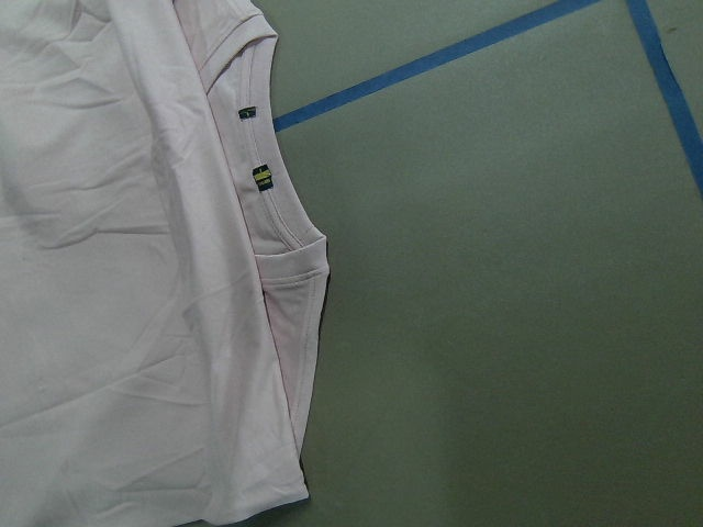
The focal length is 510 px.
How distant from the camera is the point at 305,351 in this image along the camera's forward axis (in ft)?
1.09

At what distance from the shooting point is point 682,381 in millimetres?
267

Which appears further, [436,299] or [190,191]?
[190,191]

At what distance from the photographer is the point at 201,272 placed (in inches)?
13.71

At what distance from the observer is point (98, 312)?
381 millimetres

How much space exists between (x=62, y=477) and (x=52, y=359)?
0.284ft

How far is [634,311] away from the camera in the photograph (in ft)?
0.91

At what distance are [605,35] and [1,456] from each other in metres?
0.52

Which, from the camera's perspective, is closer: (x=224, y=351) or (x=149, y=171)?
(x=224, y=351)

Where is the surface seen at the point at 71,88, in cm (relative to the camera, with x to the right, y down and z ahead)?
(-23.0, -14.2, 41.4)

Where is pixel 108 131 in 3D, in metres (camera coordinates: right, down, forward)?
(-0.192, -0.102, 0.398)

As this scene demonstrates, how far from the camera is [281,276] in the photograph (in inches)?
13.43

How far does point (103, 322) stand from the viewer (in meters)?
0.38

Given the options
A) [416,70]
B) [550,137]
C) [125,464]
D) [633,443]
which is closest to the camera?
[633,443]

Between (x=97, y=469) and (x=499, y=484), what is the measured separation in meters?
0.28

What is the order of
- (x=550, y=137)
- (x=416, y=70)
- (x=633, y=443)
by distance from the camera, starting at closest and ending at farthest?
(x=633, y=443)
(x=550, y=137)
(x=416, y=70)

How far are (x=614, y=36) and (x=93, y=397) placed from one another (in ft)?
1.38

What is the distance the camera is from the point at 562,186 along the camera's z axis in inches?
11.61

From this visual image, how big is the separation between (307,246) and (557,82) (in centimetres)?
18.3

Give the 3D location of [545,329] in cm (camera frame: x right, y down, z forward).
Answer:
(11.0, 3.9, 29.0)

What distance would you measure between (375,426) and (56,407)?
246 millimetres

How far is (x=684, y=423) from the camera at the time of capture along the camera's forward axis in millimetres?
265
